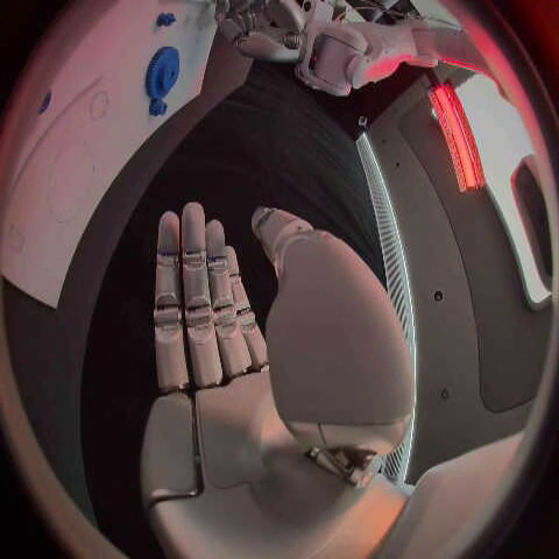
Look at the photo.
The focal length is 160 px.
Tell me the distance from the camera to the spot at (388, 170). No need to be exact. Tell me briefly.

Somewhere near 140 centimetres.

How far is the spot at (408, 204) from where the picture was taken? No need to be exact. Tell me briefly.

Its depth is about 112 centimetres.

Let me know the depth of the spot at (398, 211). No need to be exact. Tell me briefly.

121 centimetres, roughly.

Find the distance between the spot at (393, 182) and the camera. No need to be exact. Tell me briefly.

I'd say 132 centimetres.

